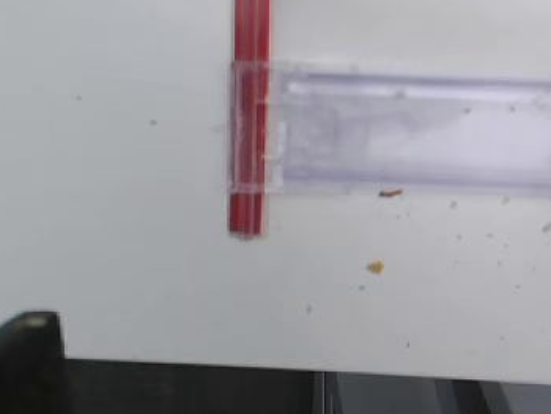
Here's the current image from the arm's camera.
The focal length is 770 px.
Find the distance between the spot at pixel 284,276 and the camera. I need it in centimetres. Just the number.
24.9
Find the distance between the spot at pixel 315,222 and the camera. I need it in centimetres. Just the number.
24.2
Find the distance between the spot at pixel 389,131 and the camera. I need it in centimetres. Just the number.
23.0
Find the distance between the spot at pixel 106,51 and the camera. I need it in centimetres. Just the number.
22.8
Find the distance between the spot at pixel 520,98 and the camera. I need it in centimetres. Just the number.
22.4
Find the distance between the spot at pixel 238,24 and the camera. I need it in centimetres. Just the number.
22.2
